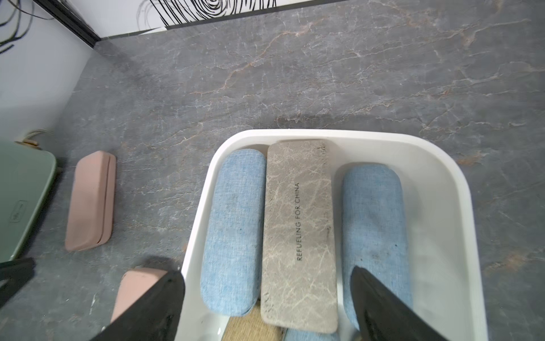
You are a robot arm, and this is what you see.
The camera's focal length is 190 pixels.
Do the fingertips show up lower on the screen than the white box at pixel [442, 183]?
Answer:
yes
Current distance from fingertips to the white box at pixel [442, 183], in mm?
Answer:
171 mm
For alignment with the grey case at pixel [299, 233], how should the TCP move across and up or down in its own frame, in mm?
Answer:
right 29 mm, down 41 mm
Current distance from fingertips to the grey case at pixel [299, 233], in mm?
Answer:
88 mm
